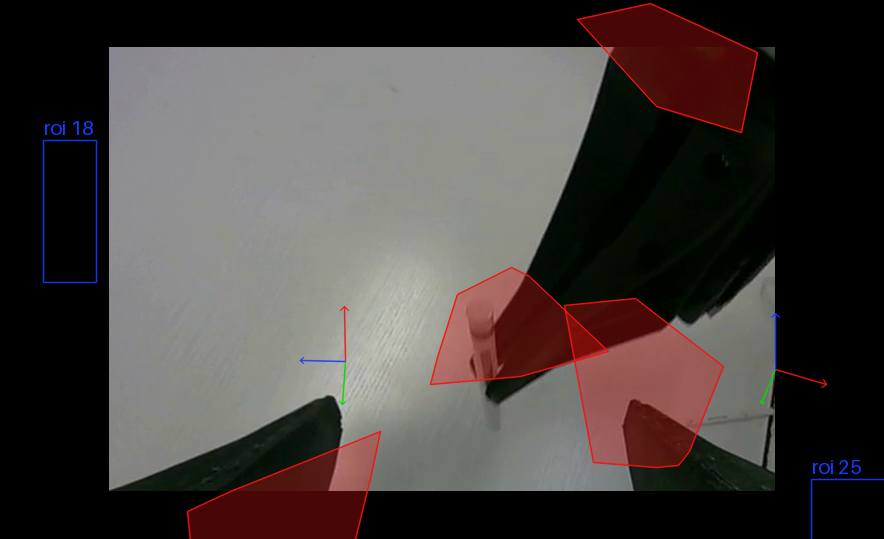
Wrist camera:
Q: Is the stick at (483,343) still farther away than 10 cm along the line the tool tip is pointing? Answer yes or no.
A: No.
